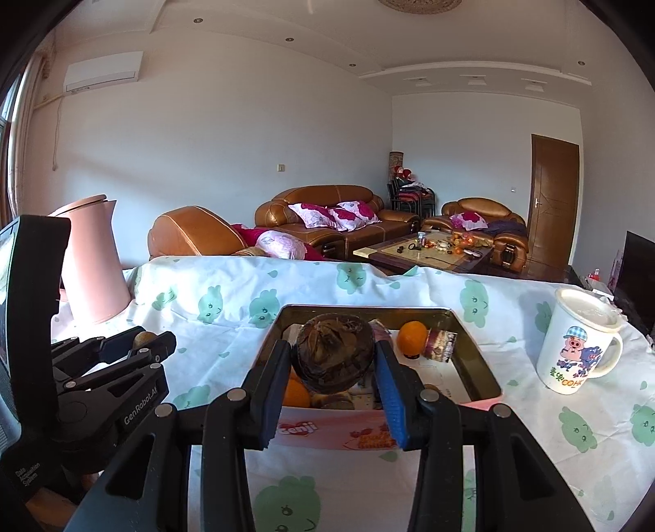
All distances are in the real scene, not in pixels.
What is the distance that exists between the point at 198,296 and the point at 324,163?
128.78 inches

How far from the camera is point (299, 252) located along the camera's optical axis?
4.762ft

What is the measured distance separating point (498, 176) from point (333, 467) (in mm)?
4455

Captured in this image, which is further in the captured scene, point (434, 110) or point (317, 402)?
point (434, 110)

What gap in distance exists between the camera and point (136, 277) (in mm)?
393

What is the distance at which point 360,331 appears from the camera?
114 millimetres

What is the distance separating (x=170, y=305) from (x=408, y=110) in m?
4.983

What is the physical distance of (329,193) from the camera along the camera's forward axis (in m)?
3.068

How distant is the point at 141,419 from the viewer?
0.257ft

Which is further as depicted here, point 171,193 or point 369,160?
point 369,160

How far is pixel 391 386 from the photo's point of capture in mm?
84

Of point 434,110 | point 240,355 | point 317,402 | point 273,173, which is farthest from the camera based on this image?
point 434,110

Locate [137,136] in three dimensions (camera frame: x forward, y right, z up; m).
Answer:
(1.468, -1.730, 1.304)

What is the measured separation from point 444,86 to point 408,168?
69.45 inches

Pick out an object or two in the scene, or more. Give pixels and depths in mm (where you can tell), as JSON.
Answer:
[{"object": "dark wrinkled fruit", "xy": [335, 355], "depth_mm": 107}, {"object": "pink tin", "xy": [483, 370], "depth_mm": 182}, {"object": "tabletop", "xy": [539, 426]}]

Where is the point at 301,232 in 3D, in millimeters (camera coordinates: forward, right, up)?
(2221, -255, 446)

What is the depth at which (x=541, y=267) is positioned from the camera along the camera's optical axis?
2897mm

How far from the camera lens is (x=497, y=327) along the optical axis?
0.905 feet
